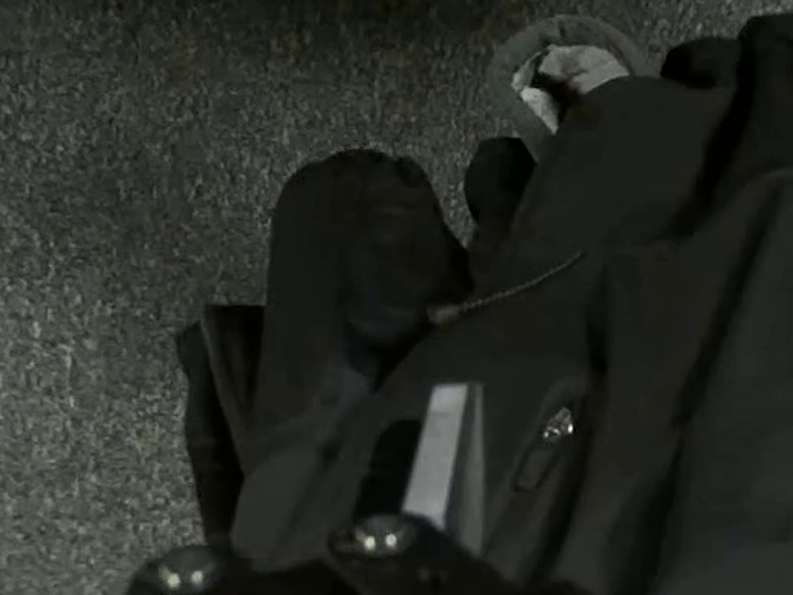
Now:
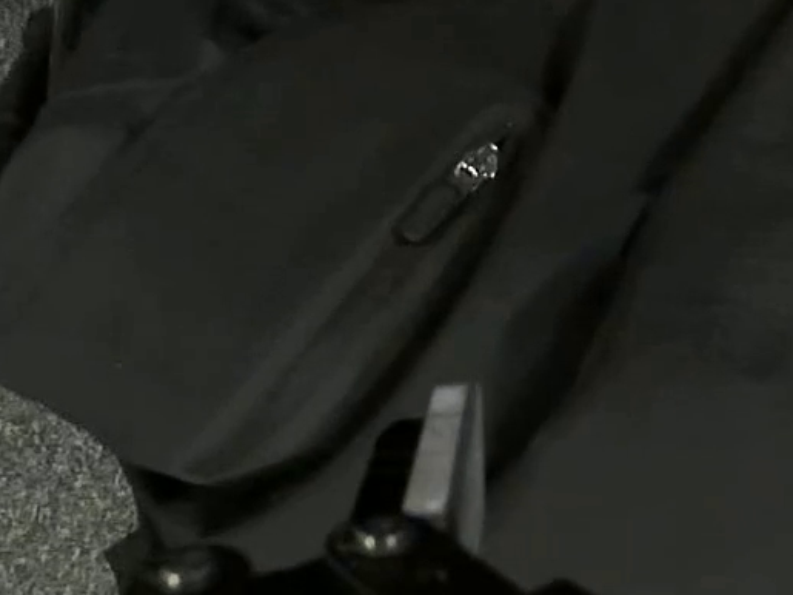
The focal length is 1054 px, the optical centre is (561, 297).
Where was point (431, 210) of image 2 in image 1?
[535, 464]
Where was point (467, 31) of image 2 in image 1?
[528, 328]
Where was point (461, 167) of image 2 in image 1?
[548, 430]
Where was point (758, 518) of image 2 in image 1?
out of view
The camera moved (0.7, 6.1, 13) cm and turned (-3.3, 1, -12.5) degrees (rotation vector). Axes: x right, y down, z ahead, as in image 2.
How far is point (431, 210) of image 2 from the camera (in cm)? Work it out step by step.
Match in image 1: (535, 464)
Lens distortion: small
With the camera's turn undone = (535, 464) rotated by (3.3, -1, 12.5) degrees = (488, 391)
Disparity in y = 391 − 210 = 181 px
Pixels from centre = 391 − 297 = 94 px
Depth = (focal length × move down − pixels from centre × move ahead) ÷ disparity = (1054 × 6.1 − 94 × 13) ÷ 181 = (6429.4 − 1222) ÷ 181 = 5207.4 ÷ 181 = 28.8 cm
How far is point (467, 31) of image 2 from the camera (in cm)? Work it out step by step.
Match in image 1: (528, 328)
Lens distortion: small
With the camera's turn undone = (528, 328) rotated by (3.3, -1, 12.5) degrees = (510, 258)
Disparity in y = 258 − 31 = 227 px
Pixels from centre = 258 − 297 = -39 px
Depth = (focal length × move down − pixels from centre × move ahead) ÷ disparity = (1054 × 6.1 − (-39) × 13) ÷ 227 = (6429.4 − (-507)) ÷ 227 = 6936.4 ÷ 227 = 30.6 cm
